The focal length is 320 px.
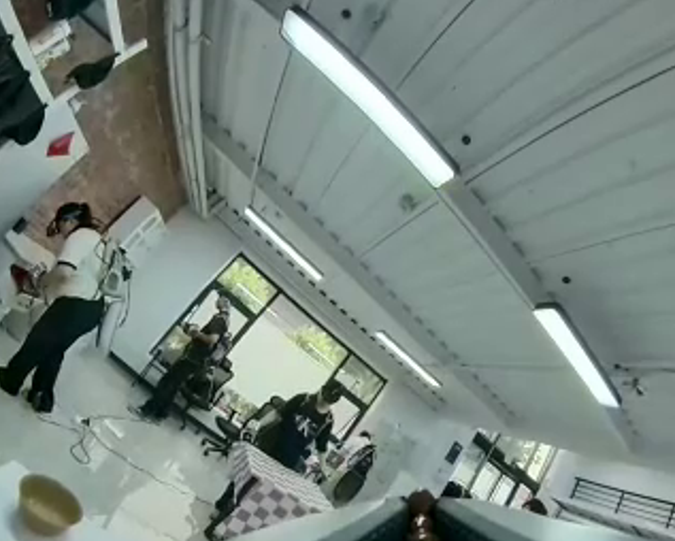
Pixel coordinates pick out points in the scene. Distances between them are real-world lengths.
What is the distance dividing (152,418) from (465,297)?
4.013m

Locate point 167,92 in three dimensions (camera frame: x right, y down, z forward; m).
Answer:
(-1.754, -1.814, 3.139)

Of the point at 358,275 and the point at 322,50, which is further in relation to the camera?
the point at 358,275

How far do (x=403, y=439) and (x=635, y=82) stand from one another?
5.172 m

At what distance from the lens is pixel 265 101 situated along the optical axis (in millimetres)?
2991

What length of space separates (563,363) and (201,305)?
4.945 meters

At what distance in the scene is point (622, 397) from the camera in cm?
212.0

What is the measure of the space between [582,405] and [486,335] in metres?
1.405

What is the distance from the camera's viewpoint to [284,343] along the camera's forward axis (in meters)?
5.102

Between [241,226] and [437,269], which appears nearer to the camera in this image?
[437,269]

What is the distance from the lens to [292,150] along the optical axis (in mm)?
3291

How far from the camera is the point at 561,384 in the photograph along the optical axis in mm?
2722

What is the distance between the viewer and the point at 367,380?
521.6 centimetres

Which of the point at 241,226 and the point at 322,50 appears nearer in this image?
the point at 322,50

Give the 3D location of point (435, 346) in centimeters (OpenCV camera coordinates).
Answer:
(127.0, 98.1, 400.5)

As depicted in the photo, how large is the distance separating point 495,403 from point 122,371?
5.376 m

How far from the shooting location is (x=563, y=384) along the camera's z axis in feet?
8.828

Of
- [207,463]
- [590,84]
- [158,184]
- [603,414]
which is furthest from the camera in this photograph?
[158,184]

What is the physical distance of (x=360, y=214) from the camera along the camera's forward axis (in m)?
3.276

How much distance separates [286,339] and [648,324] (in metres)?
4.694

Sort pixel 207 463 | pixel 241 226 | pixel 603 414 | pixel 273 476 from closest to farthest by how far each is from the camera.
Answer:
pixel 273 476
pixel 603 414
pixel 207 463
pixel 241 226

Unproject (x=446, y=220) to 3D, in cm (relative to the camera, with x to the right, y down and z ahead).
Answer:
(84.2, -42.0, 248.7)

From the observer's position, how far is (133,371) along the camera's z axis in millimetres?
4337
